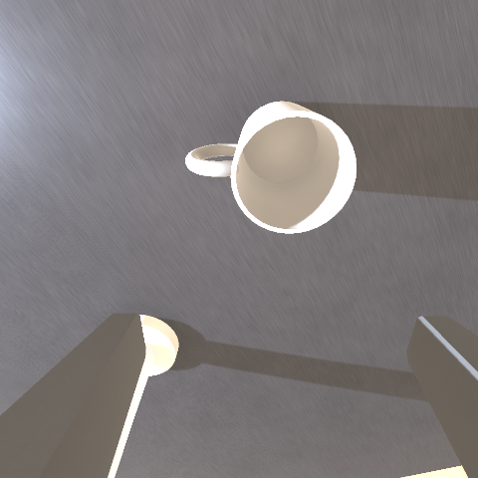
To point the jaws dead-on at the mug, how much should they move horizontally and vertically in the tool frame?
2.9 cm to the right, then 0.3 cm up

Q: in the tool frame, how should the end effector translate to align with the spot at pixel column 311, row 122?
4.8 cm to the right, then 4.3 cm up

Where's the spot at pixel column 386, row 2 relative to the claw, left or right?
right

